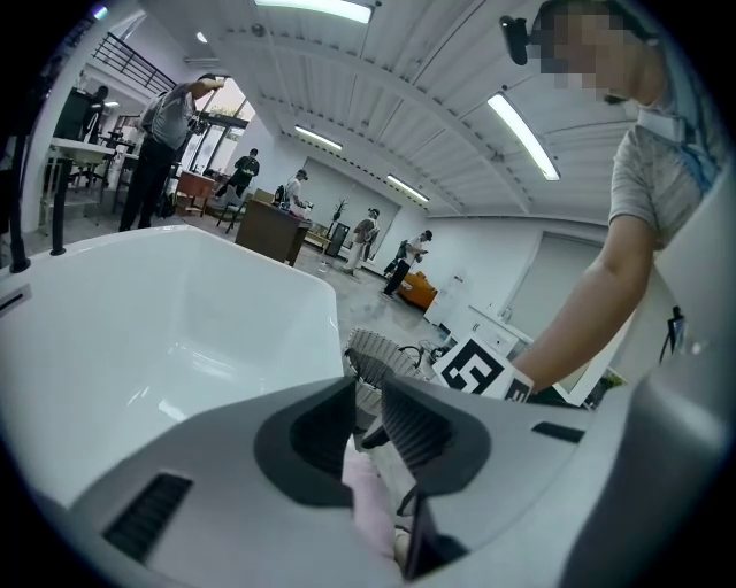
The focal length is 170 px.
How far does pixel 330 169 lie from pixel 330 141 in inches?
46.11

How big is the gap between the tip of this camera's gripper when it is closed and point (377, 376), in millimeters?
907

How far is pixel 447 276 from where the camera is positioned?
382.8 cm

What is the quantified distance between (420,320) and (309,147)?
212.01 inches

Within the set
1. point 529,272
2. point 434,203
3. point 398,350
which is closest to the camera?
point 398,350

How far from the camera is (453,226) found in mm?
4171

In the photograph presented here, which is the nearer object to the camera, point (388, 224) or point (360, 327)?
point (360, 327)

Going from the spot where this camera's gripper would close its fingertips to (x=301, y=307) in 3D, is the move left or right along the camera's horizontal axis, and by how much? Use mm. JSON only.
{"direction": "left", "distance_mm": 300}

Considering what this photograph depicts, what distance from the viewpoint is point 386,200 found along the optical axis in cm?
457.8

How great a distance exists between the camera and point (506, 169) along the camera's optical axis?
1.845 meters

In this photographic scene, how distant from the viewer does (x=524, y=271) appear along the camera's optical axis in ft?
7.532

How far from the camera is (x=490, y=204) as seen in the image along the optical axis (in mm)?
3070

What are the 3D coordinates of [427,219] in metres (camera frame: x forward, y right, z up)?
(4.826, 1.742, 2.161)

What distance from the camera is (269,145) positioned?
3712 mm

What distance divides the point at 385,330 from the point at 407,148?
337.8cm

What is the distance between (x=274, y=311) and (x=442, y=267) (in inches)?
162.00

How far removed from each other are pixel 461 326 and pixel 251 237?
9.729 feet

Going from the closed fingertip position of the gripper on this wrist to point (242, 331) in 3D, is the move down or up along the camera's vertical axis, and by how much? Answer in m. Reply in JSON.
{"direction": "down", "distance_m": 0.117}

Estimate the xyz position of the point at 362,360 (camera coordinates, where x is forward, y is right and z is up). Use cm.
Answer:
(91.8, -3.4, -37.8)

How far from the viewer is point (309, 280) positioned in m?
0.735

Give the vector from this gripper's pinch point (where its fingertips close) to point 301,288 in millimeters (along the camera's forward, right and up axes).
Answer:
(612, -299, 66)

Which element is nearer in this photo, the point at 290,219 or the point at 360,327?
the point at 290,219

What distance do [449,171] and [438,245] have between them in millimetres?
1985

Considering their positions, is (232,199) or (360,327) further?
(232,199)

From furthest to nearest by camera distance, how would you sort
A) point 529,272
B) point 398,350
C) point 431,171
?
point 431,171
point 529,272
point 398,350

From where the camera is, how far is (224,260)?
0.595 meters

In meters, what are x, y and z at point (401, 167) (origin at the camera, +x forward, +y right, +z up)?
(3.292, 0.723, 2.750)
